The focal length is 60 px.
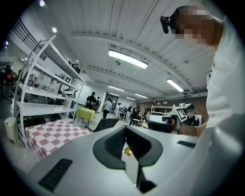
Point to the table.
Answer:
(50, 136)

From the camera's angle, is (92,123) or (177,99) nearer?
(92,123)

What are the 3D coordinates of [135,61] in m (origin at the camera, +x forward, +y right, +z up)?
(1.481, 0.353, 1.034)

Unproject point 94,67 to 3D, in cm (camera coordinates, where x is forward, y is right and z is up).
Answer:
(284.6, -160.2, 168.5)

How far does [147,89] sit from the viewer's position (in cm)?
410.3

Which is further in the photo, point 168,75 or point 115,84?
point 115,84

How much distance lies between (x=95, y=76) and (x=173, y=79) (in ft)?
16.01

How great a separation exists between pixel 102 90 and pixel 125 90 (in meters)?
1.90

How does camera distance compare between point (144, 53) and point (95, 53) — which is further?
point (95, 53)

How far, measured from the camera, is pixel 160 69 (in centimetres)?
188.8

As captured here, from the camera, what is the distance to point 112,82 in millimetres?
4460

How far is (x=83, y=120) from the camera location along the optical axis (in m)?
2.72

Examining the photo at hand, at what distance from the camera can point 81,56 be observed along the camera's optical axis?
189.3 cm

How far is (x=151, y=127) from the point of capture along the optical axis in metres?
0.20

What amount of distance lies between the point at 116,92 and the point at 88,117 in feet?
9.52

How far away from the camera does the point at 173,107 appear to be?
2782 millimetres

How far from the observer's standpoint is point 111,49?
51.02 inches

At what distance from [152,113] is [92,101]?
181.46 inches
